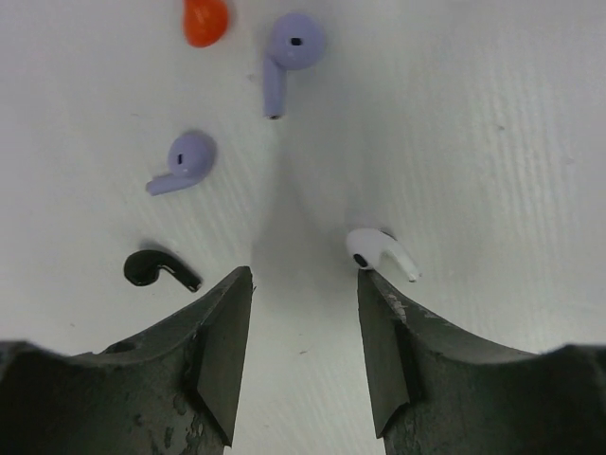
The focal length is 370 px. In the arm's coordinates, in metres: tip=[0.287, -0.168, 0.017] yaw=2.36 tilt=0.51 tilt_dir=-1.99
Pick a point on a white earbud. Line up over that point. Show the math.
White earbud: at (369, 244)
Spot straight below the gripper: (305, 268)
Offset right in the picture ≈ 0.026 m
Offset up in the picture ≈ 0.015 m
Picture right, in the arm's axes = (cos(yaw), sin(yaw)) = (cos(2.36), sin(2.36)) = (-0.710, 0.704)
Picture up, in the arm's axes = (-sin(yaw), cos(yaw)) = (-0.704, -0.710)
Move = offset right × picture right + offset up × picture up = 0.026 × (-0.710, 0.704) + 0.015 × (-0.704, -0.710) = (-0.029, 0.008) m
Goal = tip + move = (0.287, -0.168) + (-0.029, 0.008) = (0.258, -0.160) m
Distance to move = √((-0.029)² + 0.008²) = 0.030 m
Lined up before moving (within 0.02 m)? 0.030 ≥ 0.02, so no
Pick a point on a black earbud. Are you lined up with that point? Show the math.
Black earbud: at (144, 264)
Spot straight below the gripper: (305, 268)
Offset right in the picture ≈ -0.069 m
Offset up in the picture ≈ -0.001 m
Picture right, in the arm's axes = (cos(yaw), sin(yaw)) = (cos(2.36), sin(2.36)) = (-0.710, 0.704)
Picture up, in the arm's axes = (-sin(yaw), cos(yaw)) = (-0.704, -0.710)
Move = offset right × picture right + offset up × picture up = -0.069 × (-0.710, 0.704) + (-0.001) × (-0.704, -0.710) = (0.050, -0.048) m
Goal = tip + move = (0.287, -0.168) + (0.050, -0.048) = (0.337, -0.216) m
Distance to move = √(0.050² + (-0.048)²) = 0.069 m
Lined up (within 0.02 m)? 0.069 ≥ 0.02, so no
